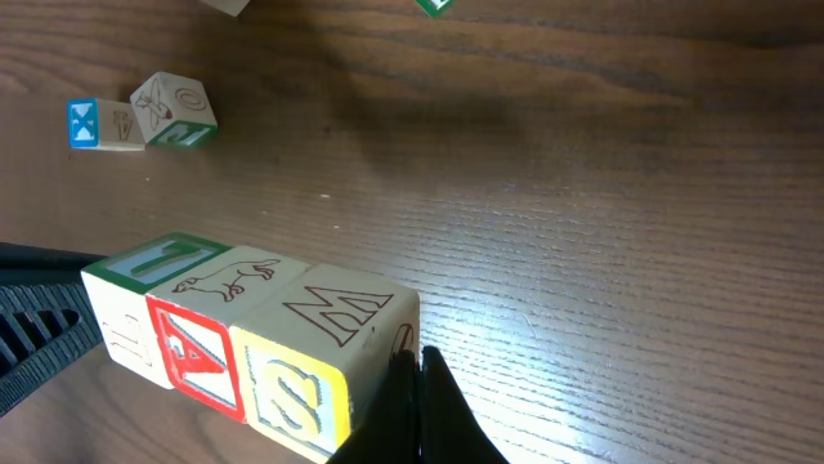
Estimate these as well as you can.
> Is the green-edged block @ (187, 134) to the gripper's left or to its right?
Left.
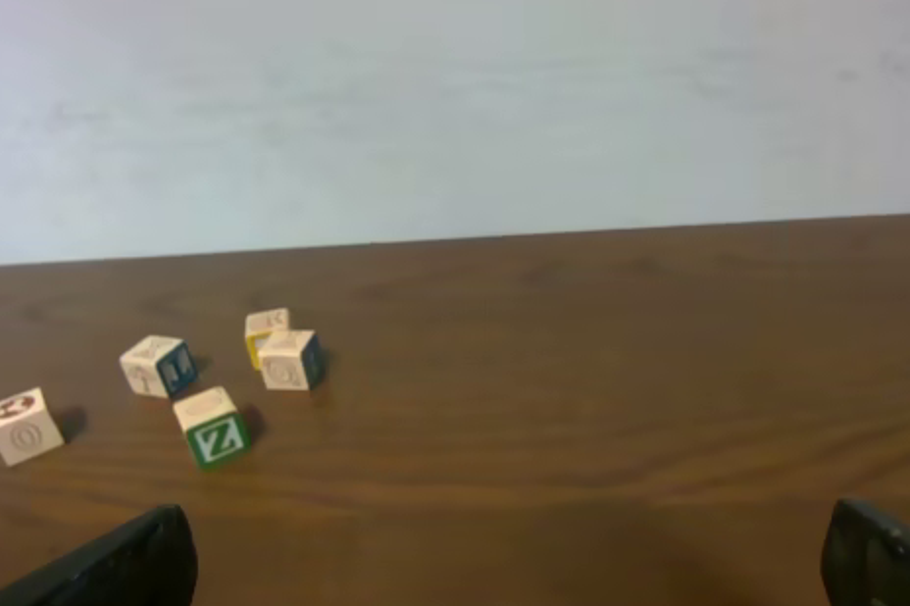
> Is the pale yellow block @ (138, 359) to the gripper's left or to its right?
Left.
